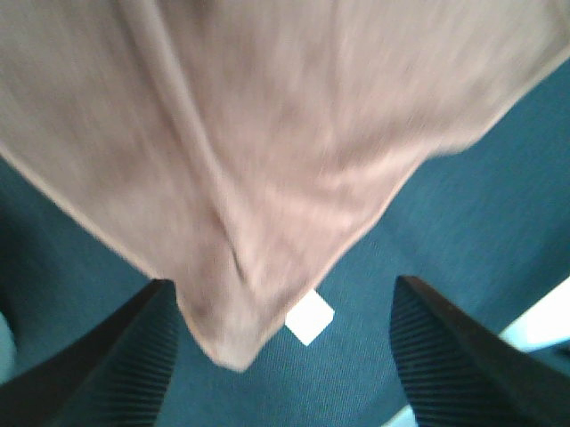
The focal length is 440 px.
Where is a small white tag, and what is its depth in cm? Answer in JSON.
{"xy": [312, 315], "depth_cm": 31.1}
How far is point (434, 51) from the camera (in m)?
0.285
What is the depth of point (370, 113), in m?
0.284
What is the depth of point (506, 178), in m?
0.324
